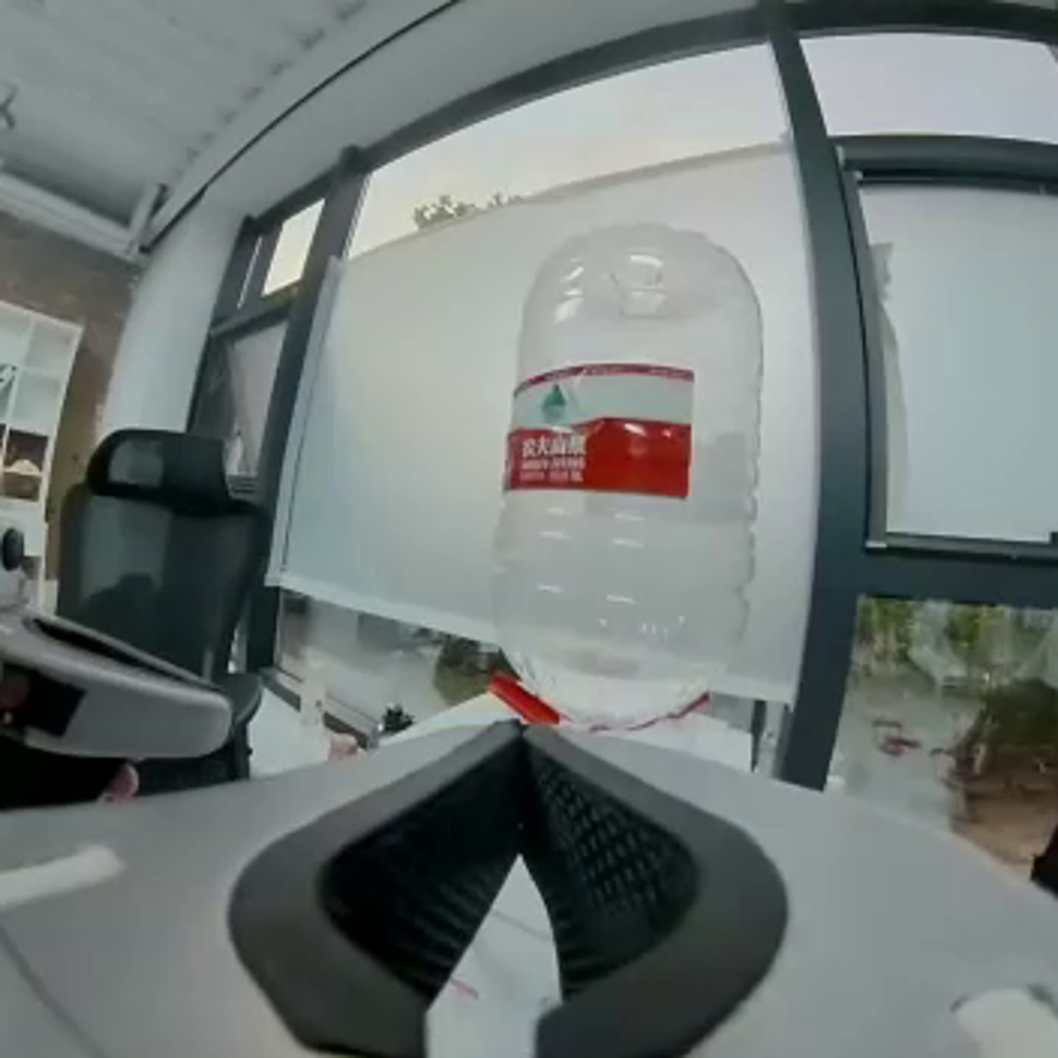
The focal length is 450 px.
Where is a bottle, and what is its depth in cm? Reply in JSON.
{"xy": [626, 554], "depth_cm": 31.7}
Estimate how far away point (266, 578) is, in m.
1.475
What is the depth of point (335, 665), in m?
1.374
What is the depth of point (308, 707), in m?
1.129
